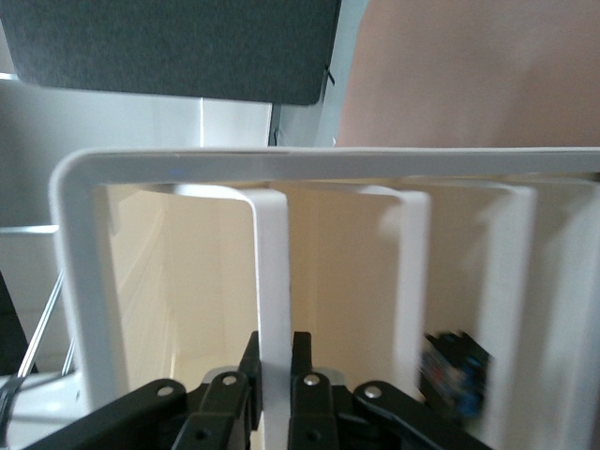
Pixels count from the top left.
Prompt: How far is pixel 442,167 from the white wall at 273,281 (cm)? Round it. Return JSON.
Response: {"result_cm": 9}

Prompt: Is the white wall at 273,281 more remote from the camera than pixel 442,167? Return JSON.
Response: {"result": false}

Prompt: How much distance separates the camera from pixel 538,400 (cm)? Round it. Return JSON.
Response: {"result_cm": 24}

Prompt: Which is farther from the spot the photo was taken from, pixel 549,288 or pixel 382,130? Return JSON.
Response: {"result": "pixel 382,130"}

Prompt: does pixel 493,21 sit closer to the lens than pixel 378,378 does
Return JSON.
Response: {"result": false}

